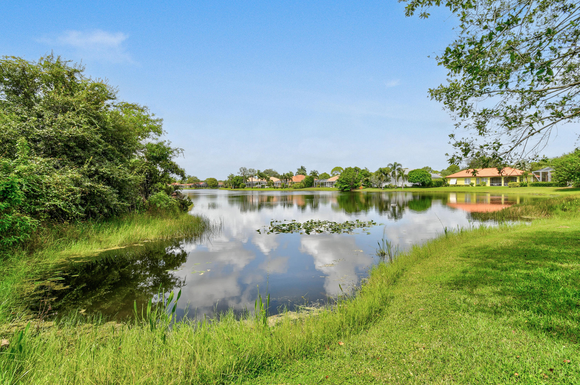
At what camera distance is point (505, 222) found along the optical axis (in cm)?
1442

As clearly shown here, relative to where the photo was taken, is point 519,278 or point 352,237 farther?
point 352,237

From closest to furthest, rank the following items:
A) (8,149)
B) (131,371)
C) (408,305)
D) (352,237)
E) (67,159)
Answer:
(131,371) < (408,305) < (8,149) < (67,159) < (352,237)

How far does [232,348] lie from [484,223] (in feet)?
63.6

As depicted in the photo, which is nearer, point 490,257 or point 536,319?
point 536,319

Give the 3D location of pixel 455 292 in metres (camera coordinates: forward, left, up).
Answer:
(5.38, -3.57, -2.15)

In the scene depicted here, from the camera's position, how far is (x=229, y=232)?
17.6 metres

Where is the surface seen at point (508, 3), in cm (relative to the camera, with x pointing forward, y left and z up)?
(634, -556, 480)

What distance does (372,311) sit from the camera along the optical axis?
5.13 m

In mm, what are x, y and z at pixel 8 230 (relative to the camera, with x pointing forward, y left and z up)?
(7965, 8990, -1218)

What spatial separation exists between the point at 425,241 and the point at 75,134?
57.6 feet

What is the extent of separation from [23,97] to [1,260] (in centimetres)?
894

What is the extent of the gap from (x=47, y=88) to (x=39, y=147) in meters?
4.53

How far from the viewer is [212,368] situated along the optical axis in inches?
136

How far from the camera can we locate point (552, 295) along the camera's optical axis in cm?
455

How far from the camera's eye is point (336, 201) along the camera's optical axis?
4331 centimetres

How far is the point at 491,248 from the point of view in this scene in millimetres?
8531

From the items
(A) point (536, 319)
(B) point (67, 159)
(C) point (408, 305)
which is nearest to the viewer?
(A) point (536, 319)

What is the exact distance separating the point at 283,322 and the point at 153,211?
16.4 metres

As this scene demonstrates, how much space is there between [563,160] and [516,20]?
63.0 metres

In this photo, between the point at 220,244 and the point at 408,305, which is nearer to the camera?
the point at 408,305

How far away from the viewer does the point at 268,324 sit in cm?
484

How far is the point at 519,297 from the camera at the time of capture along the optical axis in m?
4.71
